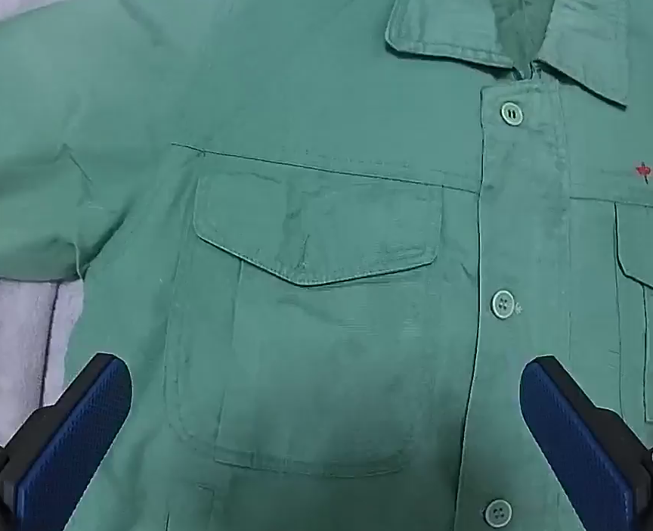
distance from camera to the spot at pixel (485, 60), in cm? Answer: 26.2
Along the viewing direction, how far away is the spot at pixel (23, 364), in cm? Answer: 25.6
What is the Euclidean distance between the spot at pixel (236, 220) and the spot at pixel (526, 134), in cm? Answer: 17.9
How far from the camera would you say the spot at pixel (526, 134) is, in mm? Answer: 253
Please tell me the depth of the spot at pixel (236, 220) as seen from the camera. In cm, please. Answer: 26.2
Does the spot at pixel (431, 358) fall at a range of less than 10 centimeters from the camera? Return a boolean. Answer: false
